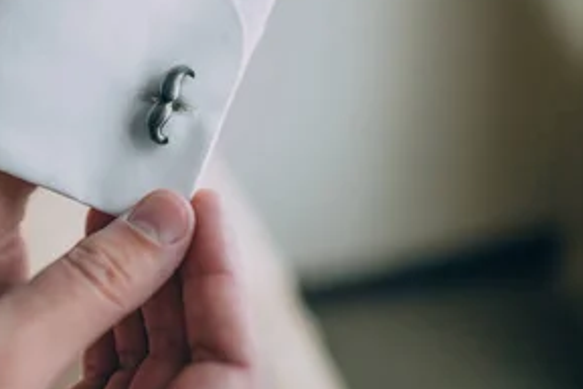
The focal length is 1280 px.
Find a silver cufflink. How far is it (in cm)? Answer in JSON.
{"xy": [167, 102], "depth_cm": 33.9}
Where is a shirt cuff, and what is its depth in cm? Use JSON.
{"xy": [49, 43], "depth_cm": 32.8}
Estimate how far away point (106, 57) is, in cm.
33.5
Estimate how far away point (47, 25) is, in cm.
32.7
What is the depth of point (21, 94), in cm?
32.9
